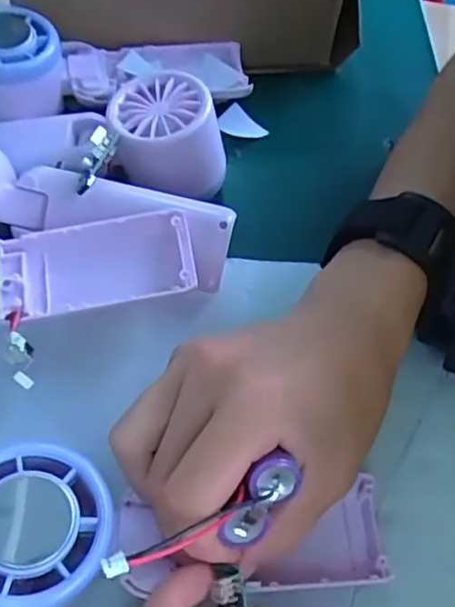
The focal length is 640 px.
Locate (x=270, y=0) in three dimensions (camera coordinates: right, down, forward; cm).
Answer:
(2.7, -18.6, 39.3)

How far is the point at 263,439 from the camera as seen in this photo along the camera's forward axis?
0.693 feet

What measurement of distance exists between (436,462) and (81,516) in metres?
0.159

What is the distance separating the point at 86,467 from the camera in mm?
227

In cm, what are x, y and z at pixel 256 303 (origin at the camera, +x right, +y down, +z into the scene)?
(1.5, 0.0, 32.2)

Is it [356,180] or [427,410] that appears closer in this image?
[427,410]

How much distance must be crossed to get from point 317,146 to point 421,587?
0.830 ft

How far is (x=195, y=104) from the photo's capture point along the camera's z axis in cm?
32.3

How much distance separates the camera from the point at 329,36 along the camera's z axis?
0.424m

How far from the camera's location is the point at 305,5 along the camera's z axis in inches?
15.74

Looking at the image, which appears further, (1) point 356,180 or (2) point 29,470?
(1) point 356,180

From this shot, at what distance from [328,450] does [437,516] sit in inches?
3.29

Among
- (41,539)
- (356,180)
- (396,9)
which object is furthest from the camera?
(396,9)

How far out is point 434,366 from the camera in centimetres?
31.1

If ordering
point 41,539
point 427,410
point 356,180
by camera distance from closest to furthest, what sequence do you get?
point 41,539 < point 427,410 < point 356,180

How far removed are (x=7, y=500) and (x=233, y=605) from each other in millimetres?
85

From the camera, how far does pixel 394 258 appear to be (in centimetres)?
27.8

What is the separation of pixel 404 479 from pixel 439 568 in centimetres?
3.8

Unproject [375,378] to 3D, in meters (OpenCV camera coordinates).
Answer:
(0.057, 0.029, 0.242)

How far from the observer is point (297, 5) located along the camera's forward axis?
398 millimetres

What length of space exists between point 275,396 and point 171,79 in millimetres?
199

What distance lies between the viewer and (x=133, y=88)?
334mm
